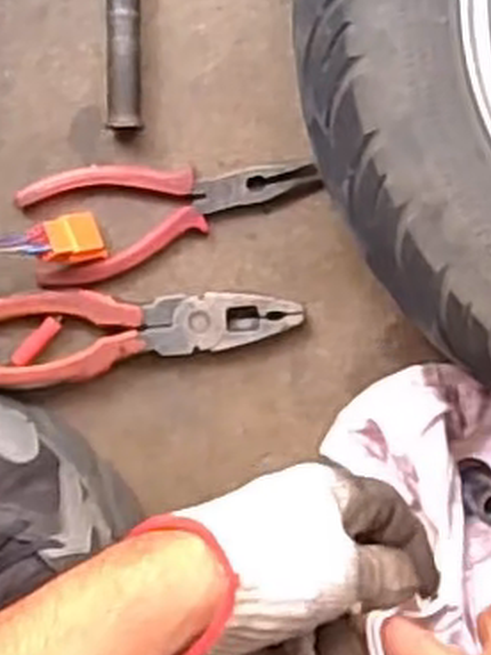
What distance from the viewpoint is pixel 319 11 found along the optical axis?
42.2 centimetres

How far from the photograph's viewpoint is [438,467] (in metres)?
0.487

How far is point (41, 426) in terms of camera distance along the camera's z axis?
49.9cm

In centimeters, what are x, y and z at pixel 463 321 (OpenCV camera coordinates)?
(9.2, -0.3, 42.9)

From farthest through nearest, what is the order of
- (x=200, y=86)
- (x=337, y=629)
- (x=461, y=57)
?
(x=200, y=86) → (x=337, y=629) → (x=461, y=57)

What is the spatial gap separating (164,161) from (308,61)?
106 millimetres

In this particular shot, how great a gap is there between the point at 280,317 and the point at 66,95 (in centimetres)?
15.2

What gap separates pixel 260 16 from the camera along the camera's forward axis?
19.70 inches

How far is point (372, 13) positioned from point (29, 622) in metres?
0.263

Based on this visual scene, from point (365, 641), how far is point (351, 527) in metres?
0.051

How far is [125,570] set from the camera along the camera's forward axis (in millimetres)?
366

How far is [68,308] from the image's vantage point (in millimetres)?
502

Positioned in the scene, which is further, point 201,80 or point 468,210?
point 201,80

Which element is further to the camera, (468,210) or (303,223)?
(303,223)

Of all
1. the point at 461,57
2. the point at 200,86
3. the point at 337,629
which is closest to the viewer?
the point at 461,57

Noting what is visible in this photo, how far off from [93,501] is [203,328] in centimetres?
9.6

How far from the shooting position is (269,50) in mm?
502

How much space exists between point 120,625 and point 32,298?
0.198 m

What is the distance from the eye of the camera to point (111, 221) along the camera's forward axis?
0.506 metres

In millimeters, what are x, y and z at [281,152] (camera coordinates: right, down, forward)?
(18, -88, 507)

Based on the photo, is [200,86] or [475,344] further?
[200,86]

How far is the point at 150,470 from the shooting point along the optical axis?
52.1 cm

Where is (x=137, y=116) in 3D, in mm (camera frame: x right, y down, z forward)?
(-52, -103, 492)
